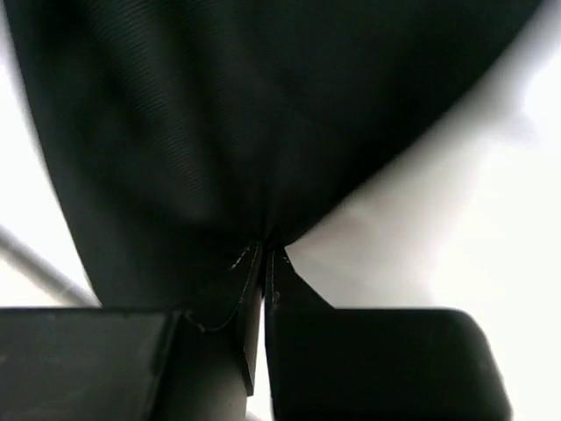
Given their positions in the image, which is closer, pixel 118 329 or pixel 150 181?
pixel 118 329

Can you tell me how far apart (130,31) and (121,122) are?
40 mm

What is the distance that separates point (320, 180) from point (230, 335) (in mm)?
93

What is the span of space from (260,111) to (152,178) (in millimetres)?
61

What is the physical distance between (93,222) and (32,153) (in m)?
0.054

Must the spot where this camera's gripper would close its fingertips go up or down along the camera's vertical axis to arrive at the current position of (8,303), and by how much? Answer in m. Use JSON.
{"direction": "down", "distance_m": 0.058}

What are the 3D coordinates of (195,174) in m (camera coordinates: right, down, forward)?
(-0.038, -0.018, 0.153)

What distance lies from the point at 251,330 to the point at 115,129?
0.369ft

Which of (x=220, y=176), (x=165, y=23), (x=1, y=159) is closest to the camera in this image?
(x=165, y=23)

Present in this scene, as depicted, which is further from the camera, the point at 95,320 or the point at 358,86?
the point at 358,86

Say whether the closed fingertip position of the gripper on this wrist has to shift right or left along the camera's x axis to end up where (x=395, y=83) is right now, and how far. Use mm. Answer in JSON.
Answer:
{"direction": "right", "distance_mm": 49}

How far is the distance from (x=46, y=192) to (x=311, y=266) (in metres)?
0.164

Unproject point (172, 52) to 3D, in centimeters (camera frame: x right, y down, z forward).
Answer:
(-4.3, -6.5, 13.6)

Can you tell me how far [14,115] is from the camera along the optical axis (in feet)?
0.587

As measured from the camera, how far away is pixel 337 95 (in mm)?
132

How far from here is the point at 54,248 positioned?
0.228 m

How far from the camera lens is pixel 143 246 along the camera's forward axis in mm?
175

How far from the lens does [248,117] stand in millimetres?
141

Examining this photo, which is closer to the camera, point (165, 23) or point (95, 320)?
point (95, 320)

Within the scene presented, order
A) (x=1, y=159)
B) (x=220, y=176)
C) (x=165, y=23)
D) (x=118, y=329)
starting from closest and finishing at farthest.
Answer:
(x=118, y=329), (x=165, y=23), (x=220, y=176), (x=1, y=159)

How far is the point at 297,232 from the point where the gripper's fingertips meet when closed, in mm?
18

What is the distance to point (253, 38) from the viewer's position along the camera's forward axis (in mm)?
125

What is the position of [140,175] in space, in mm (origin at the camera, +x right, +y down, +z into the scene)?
(-66, -19, 161)

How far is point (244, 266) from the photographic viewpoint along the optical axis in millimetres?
115

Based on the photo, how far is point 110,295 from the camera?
0.200 metres

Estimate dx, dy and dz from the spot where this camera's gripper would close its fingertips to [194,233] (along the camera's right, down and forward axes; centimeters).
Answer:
(-3.5, -0.8, 1.4)

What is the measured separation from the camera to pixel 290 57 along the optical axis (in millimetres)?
127
